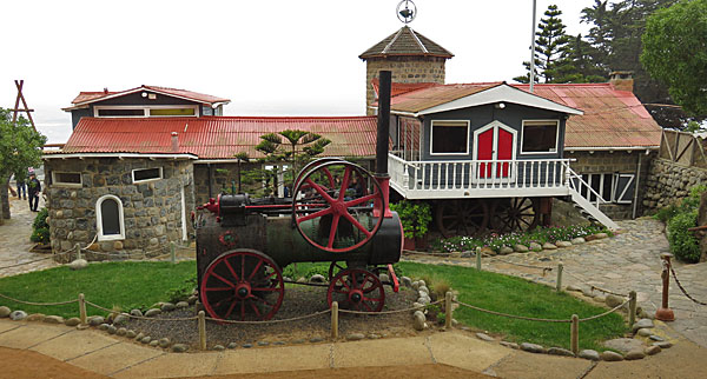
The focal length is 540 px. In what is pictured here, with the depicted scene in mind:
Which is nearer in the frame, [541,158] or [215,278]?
[215,278]

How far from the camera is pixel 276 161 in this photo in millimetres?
14453

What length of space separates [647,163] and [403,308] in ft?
47.8

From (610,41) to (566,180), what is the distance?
1099 inches

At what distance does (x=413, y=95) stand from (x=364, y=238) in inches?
482

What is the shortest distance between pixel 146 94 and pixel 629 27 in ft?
103

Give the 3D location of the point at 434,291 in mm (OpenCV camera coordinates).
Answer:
(1590, 2008, 10609)

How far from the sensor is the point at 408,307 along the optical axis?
9.94 meters

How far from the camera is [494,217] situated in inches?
671

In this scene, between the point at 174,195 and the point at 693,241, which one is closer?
the point at 693,241

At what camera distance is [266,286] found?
31.6 feet

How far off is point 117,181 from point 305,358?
29.8 ft

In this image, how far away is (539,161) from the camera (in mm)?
15609

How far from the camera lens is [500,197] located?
1566 cm

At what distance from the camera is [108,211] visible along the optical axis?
14.8m

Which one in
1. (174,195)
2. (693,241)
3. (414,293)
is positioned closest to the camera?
(414,293)

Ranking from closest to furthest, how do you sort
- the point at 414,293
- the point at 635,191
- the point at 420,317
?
the point at 420,317 < the point at 414,293 < the point at 635,191

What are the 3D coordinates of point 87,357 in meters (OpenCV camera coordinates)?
(-4.09, 2.59, 8.30)

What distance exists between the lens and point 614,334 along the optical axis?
8.90 meters

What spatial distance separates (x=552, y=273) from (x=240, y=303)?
7.52 metres

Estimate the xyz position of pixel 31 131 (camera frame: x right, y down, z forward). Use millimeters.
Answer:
(-11970, -2166, 20000)

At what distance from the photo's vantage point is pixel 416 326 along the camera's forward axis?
908 cm

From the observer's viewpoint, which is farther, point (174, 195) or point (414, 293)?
point (174, 195)
